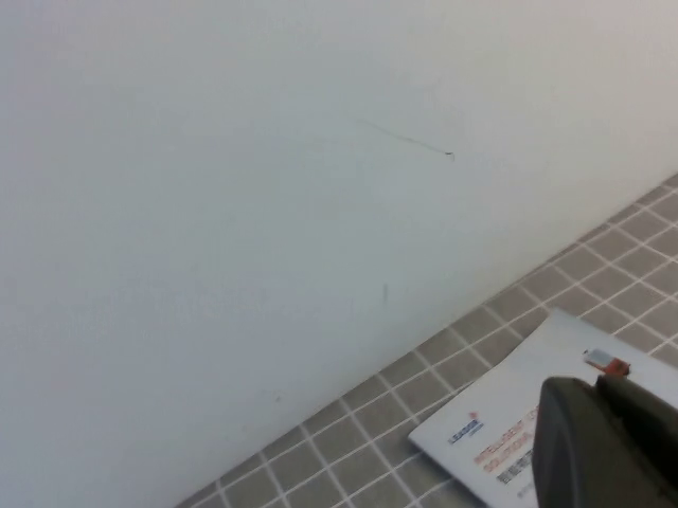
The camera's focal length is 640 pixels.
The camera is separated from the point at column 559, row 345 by 65.1 cm.
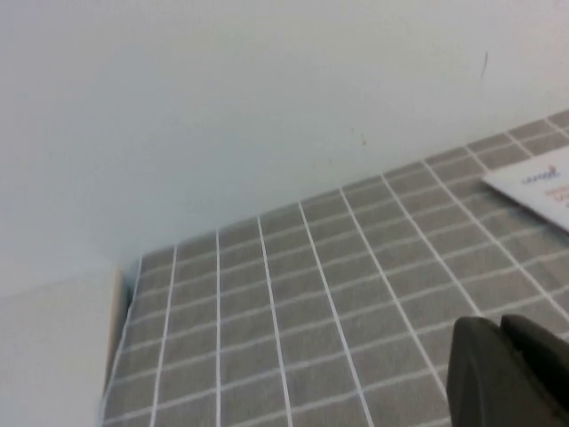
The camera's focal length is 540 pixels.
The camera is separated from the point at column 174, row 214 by 60.3 cm.
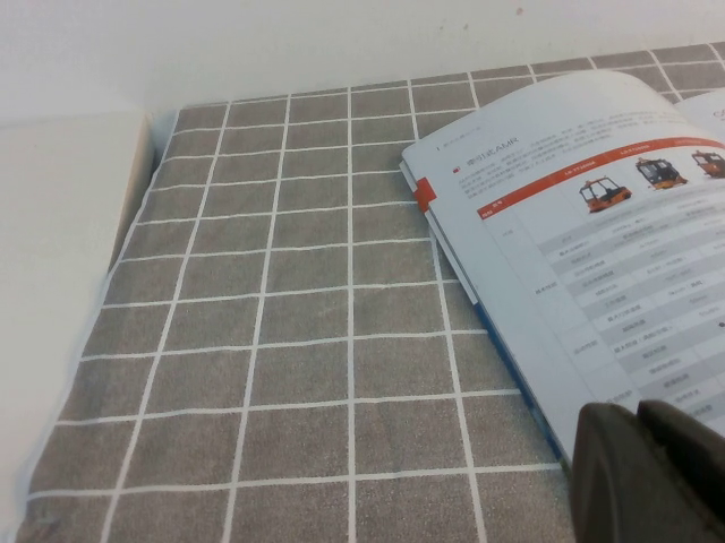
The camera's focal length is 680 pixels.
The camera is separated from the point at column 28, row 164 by 52.4 cm.
